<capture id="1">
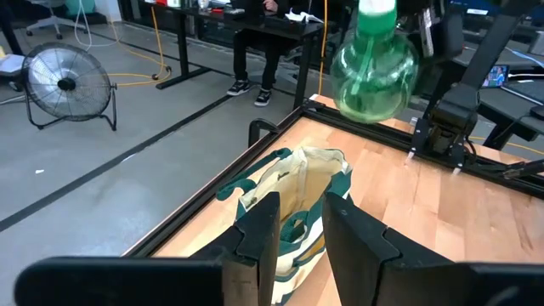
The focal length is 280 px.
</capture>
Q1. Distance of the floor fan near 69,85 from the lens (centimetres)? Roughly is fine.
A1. 200 cm

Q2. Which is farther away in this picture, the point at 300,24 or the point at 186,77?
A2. the point at 186,77

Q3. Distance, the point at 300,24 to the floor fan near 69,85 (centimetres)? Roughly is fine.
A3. 183 cm

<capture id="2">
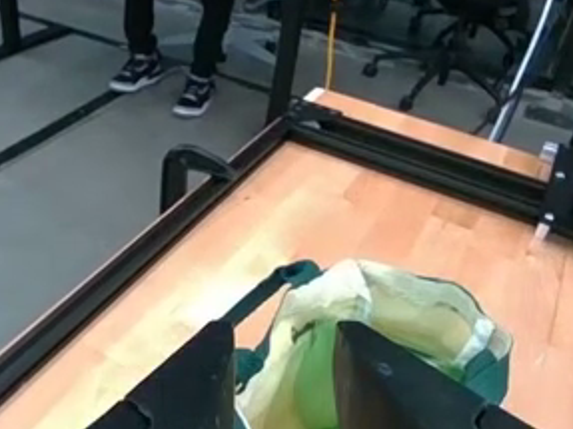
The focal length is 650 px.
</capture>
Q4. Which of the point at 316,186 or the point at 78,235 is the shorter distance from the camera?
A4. the point at 316,186

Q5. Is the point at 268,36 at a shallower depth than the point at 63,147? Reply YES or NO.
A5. NO

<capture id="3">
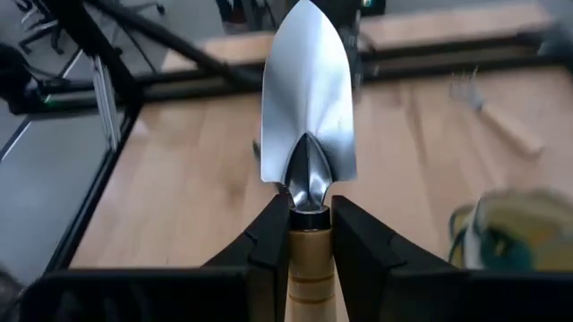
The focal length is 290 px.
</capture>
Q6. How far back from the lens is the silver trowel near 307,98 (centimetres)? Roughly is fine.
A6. 10 cm

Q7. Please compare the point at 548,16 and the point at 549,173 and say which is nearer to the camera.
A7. the point at 549,173

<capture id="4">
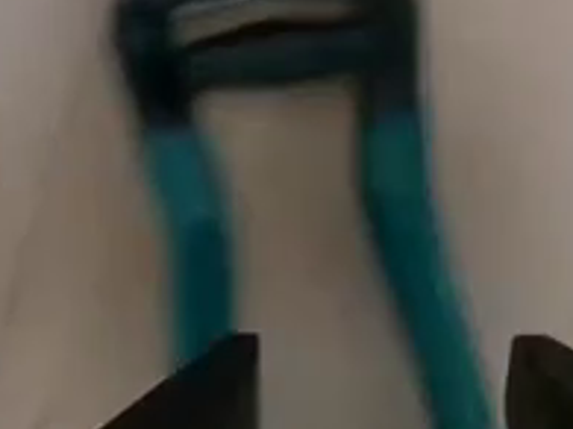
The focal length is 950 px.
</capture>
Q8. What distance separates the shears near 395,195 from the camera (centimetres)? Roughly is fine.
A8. 16 cm

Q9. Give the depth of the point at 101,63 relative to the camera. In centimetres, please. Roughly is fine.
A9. 15 cm

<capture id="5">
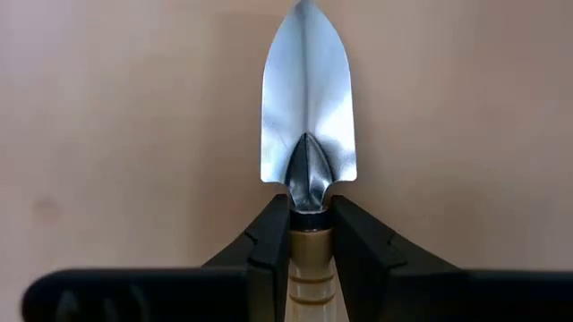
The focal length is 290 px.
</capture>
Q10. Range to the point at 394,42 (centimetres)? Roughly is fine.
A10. 11 cm

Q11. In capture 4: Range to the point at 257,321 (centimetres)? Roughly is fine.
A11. 16 cm

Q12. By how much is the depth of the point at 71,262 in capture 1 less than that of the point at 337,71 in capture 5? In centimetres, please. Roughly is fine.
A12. 6 cm

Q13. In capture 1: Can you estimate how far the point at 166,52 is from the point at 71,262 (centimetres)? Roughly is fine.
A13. 428 cm

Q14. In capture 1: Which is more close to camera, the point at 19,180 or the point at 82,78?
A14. the point at 19,180

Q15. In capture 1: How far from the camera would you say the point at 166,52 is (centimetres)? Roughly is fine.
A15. 379 cm

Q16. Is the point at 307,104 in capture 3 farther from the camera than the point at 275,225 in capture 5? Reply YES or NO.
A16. YES

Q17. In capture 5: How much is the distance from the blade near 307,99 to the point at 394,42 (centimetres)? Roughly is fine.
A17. 4 cm

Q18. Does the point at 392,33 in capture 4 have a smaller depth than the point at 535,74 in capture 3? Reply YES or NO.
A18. YES

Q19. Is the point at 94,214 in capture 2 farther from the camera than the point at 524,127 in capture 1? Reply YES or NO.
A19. YES

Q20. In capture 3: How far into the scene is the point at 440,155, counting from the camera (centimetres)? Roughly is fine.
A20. 39 cm

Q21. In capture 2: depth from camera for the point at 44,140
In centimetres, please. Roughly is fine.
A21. 241 cm

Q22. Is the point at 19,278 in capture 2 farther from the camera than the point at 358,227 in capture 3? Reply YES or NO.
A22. YES

